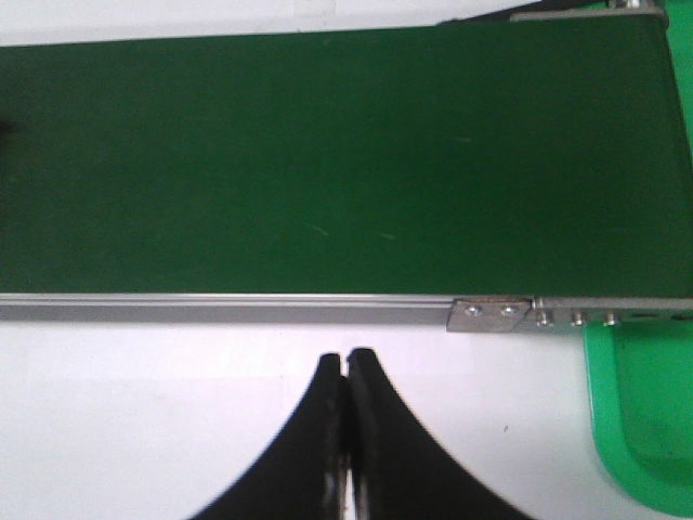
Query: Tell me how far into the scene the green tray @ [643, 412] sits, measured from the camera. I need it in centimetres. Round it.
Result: The green tray @ [643, 412] has a depth from the camera of 28 centimeters.
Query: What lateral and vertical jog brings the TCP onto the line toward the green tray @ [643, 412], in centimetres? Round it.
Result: Lining up the fingers on the green tray @ [643, 412] means moving them 15 centimeters right and 11 centimeters down.
